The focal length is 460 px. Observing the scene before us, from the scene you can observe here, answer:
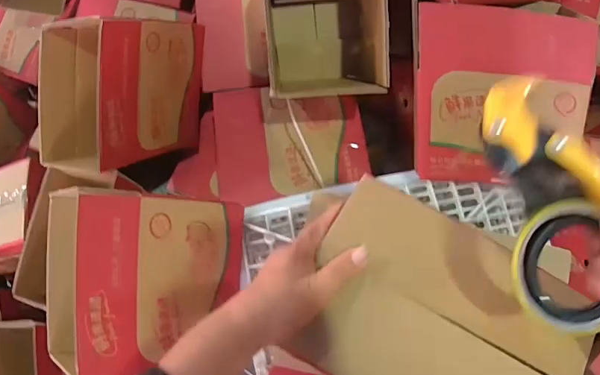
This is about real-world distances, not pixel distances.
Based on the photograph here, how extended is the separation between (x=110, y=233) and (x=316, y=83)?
0.506 metres

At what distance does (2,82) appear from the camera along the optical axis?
0.991 m

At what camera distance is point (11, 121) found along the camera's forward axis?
106.0cm

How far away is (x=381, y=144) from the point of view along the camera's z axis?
3.696ft

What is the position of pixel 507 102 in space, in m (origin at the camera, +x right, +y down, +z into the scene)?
(0.118, -0.055, 0.247)

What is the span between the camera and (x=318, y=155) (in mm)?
834

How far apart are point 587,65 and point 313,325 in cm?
53.5

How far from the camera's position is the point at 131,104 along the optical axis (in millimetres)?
753

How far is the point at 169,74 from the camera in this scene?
0.835 metres

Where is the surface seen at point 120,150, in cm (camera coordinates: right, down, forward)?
(-30.4, -7.4, 74.4)

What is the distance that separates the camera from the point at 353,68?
37.67 inches

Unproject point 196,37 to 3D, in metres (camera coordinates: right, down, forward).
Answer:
(-0.207, -0.309, 0.877)

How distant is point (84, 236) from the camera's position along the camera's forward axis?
0.545 m

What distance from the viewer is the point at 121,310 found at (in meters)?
0.579
